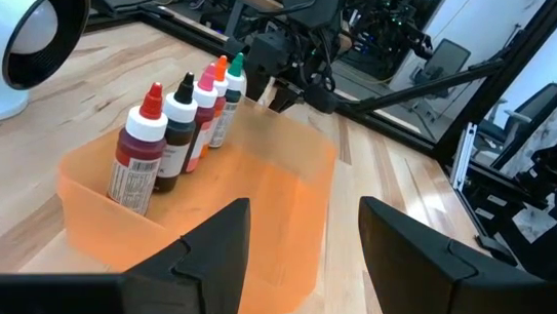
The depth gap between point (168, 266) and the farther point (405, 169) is 57.5 cm.
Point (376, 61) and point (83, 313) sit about 392.5 cm from each other.
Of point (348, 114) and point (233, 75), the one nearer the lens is point (233, 75).
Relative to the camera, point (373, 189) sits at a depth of 52.1 cm.
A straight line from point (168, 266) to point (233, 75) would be 33.7 cm long.
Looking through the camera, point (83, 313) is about 3.5 cm away.
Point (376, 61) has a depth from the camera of 364.5 cm.
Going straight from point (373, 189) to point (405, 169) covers 15.3 cm.
